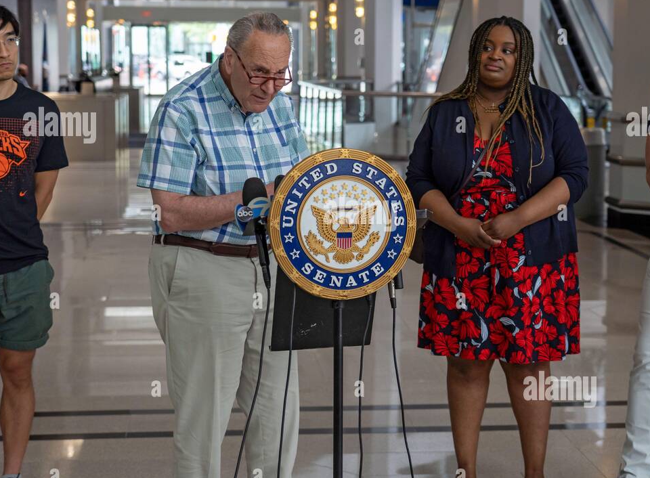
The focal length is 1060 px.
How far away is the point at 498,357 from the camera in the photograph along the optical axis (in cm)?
302

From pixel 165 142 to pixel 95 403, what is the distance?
2.17 meters

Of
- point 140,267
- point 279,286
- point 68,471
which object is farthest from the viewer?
point 140,267

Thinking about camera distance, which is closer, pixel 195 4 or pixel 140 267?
pixel 140 267

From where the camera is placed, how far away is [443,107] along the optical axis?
3.02m

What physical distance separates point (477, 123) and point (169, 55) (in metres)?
32.9

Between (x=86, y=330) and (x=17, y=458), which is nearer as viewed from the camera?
(x=17, y=458)

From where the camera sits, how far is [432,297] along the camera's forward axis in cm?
304

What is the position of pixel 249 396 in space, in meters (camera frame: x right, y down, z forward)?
(-0.18, 0.37, 2.51)

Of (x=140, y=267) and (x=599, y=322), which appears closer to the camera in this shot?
(x=599, y=322)

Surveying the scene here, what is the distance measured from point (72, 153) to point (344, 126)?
4.00 metres

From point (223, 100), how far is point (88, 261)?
5.23m

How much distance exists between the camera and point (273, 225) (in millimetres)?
2018

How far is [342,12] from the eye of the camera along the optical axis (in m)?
23.0

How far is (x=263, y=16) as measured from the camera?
2.20 meters

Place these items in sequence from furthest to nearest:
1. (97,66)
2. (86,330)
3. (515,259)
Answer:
(97,66)
(86,330)
(515,259)

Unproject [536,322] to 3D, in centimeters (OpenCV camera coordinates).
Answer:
(59, 23, 296)

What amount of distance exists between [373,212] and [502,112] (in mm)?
1070

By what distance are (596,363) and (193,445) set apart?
2.78m

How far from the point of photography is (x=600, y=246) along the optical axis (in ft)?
26.4

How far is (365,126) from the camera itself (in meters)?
13.9

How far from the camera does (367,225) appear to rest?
204cm

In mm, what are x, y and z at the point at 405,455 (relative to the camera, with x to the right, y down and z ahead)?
(272, 734, 3602)
